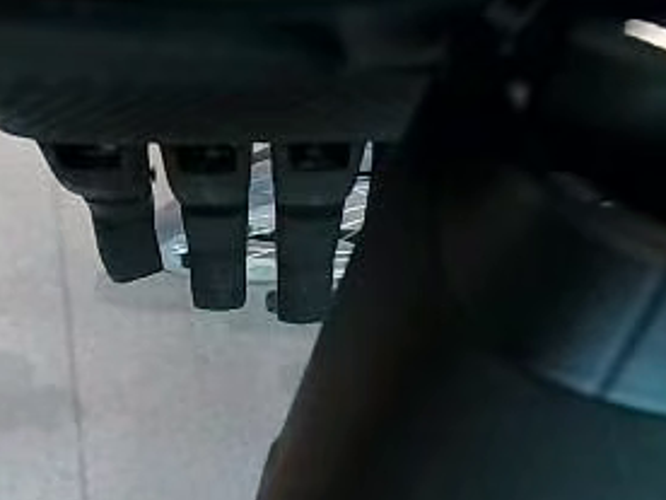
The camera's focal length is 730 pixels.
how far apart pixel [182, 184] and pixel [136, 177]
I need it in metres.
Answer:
0.009 metres.
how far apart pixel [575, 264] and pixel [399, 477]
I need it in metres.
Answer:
0.019 metres.
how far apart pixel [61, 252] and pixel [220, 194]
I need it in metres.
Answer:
0.505 metres.
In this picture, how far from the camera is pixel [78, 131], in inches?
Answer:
3.6 inches.
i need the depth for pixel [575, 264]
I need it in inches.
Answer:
1.9 inches.
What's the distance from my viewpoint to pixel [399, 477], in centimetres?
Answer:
5.3 centimetres.
